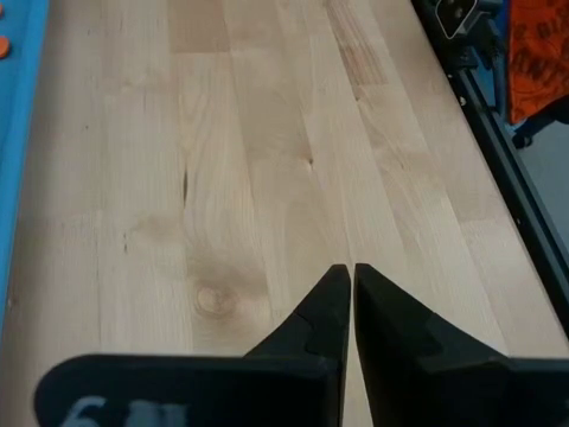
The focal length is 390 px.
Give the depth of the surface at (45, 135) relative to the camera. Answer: Looks like 27.4 cm.
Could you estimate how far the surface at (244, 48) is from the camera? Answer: Around 34.0 cm.
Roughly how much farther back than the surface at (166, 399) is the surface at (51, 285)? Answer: 19.3 cm.
